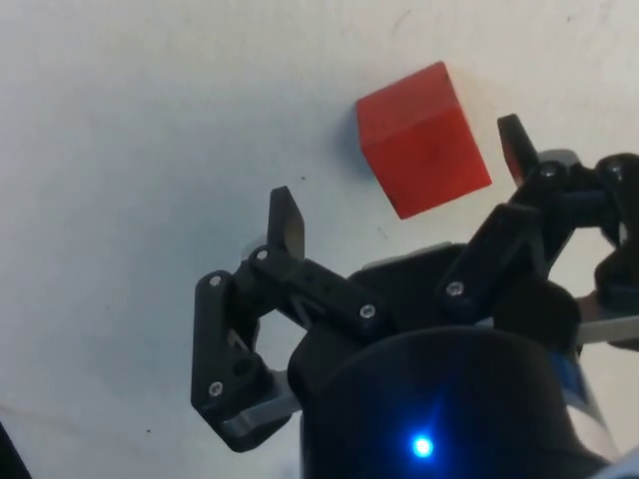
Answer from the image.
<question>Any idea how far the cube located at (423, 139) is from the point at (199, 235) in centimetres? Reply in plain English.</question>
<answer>Just about 16.5 centimetres.</answer>
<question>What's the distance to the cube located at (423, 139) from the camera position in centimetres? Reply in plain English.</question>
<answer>Approximately 28.2 centimetres.</answer>
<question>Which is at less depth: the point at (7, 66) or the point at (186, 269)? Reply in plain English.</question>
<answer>The point at (7, 66) sits closer.</answer>
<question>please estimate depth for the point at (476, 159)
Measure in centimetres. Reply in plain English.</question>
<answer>Approximately 28.8 centimetres.</answer>
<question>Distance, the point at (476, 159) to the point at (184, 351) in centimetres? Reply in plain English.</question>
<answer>Somewhere around 26.7 centimetres.</answer>
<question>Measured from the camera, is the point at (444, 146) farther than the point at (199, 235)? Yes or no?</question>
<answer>no</answer>
